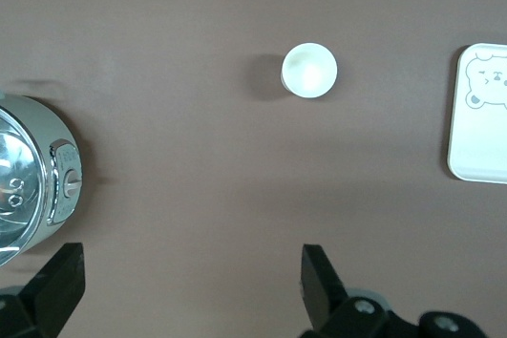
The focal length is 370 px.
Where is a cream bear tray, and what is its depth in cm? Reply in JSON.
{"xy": [483, 146], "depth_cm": 59.7}
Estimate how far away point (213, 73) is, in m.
0.61
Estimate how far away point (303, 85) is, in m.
0.55
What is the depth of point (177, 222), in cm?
61.6
